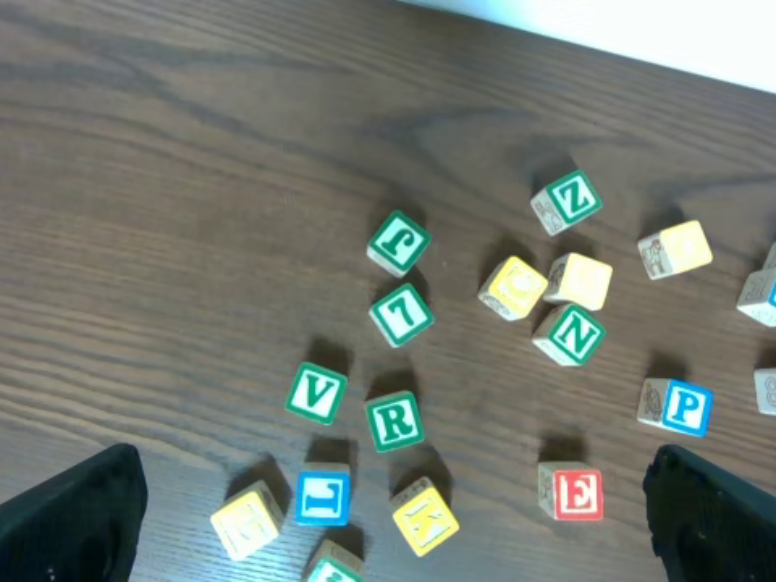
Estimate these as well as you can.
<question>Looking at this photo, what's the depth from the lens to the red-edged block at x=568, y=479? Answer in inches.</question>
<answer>12.6in</answer>
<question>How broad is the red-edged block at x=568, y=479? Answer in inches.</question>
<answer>1.5in</answer>
